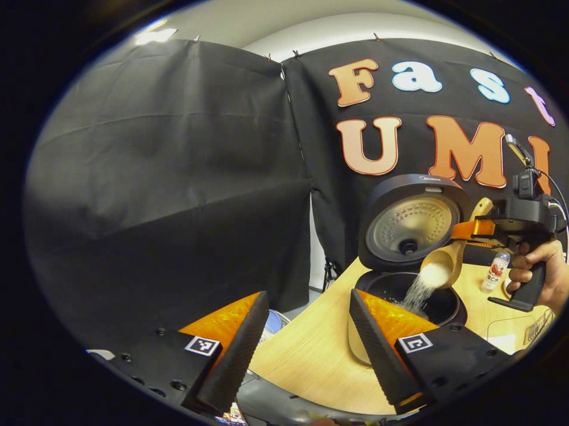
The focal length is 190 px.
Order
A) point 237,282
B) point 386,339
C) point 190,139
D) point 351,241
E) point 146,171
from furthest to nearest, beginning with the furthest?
point 351,241 > point 237,282 > point 190,139 > point 146,171 > point 386,339

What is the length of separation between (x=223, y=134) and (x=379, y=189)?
611 mm

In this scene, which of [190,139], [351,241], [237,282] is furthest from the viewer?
[351,241]

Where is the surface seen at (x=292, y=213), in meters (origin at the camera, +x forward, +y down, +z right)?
(1.003, 0.002, 0.042)

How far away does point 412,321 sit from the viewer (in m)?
0.074

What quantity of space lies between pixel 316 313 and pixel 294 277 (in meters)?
0.720

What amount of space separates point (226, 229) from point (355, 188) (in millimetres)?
667

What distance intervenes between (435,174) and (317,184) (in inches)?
26.27

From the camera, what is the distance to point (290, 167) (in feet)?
3.187

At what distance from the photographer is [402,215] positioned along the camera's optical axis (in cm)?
30.3

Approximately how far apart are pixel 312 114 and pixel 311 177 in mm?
433

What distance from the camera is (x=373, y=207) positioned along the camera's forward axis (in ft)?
0.977

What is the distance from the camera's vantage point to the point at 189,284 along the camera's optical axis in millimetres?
581

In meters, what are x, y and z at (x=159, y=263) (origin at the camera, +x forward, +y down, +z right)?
(0.485, 0.176, -0.398)

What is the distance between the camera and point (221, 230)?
2.177 feet

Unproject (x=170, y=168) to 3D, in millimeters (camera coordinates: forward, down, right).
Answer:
(499, -154, -354)

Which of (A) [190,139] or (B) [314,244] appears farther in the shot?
(B) [314,244]

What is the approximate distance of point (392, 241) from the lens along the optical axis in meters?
0.354

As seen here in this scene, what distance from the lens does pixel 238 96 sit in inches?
27.52

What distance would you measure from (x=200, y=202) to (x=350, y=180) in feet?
2.424

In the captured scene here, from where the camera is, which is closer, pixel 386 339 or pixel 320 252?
pixel 386 339

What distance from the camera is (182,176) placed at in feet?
1.740

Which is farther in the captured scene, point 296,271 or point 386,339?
point 296,271
